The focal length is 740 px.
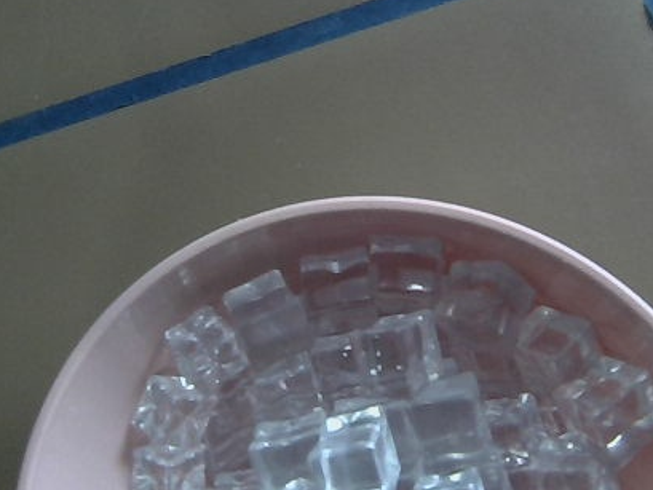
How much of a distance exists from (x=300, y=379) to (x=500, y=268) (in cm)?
7.4

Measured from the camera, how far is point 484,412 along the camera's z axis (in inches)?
9.16

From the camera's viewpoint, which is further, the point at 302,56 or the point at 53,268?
the point at 53,268

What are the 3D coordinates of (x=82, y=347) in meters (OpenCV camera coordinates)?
(-0.066, 0.028, 0.207)

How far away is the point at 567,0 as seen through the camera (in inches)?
10.74

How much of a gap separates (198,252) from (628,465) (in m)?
0.145

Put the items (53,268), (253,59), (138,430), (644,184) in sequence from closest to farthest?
(138,430)
(644,184)
(253,59)
(53,268)

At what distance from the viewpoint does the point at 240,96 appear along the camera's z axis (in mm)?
298

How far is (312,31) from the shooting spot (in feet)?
0.954

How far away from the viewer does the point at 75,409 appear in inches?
8.65

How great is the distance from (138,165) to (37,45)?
0.216ft

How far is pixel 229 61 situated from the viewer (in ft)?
0.975

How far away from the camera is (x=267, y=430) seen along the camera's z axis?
247 mm

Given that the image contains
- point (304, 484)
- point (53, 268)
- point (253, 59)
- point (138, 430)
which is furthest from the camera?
point (53, 268)

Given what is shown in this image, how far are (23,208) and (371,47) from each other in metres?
0.159

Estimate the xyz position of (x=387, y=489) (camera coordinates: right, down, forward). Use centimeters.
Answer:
(1.7, 7.0, 21.4)

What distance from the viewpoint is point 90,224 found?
31.2 centimetres

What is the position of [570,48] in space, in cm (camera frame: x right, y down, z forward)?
(9.3, -7.5, 27.4)

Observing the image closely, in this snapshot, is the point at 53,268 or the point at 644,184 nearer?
the point at 644,184

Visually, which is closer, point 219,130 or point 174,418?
point 174,418

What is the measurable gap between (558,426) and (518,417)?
1.3 centimetres

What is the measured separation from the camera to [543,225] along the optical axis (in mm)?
282

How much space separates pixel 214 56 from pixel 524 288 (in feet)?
0.509
